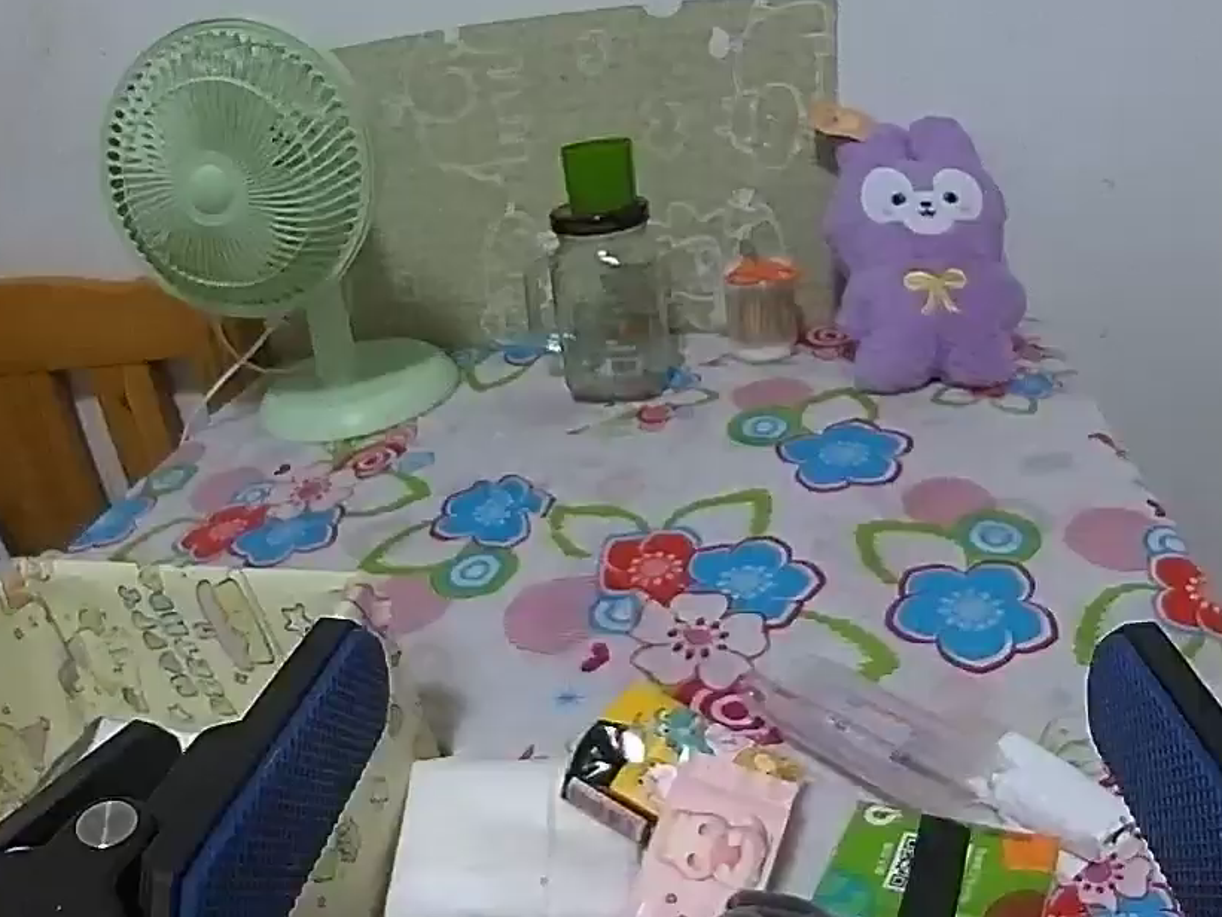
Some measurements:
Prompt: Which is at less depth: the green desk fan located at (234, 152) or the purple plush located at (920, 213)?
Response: Pretty sure it's the green desk fan.

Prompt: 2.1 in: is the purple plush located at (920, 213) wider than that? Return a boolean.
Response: true

